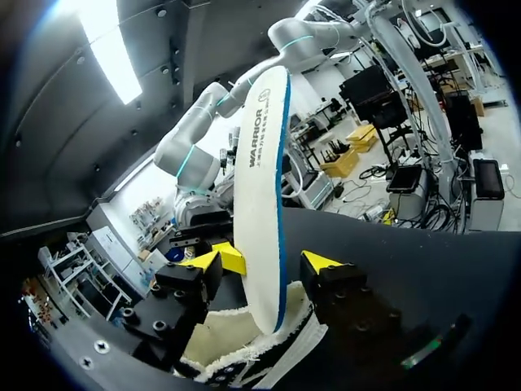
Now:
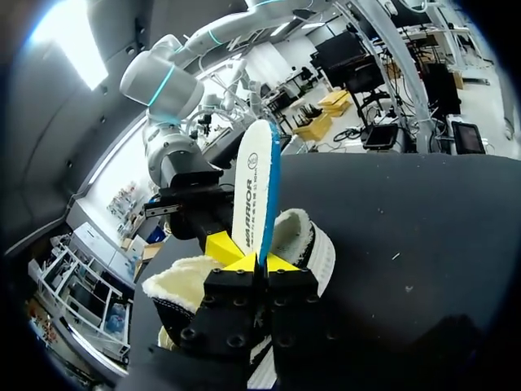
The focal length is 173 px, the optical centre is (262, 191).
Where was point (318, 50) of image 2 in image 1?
[346, 84]
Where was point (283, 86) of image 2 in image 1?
[313, 118]
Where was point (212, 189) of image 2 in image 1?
moved
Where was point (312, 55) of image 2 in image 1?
[341, 86]
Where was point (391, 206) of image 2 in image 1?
[384, 286]
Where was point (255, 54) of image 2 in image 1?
hidden
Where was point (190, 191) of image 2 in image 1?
moved
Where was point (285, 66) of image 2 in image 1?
[315, 97]
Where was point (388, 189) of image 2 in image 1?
[386, 268]
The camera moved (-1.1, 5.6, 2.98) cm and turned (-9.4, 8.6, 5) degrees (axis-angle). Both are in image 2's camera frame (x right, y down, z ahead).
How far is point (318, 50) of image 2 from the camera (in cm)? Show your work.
Match in image 1: (346, 84)
Lens distortion: too large to triangulate
Depth by eye ≈ 107.3 cm
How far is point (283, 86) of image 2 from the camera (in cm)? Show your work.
Match in image 1: (313, 118)
Lens distortion: too large to triangulate
Depth by eye ≈ 477.2 cm
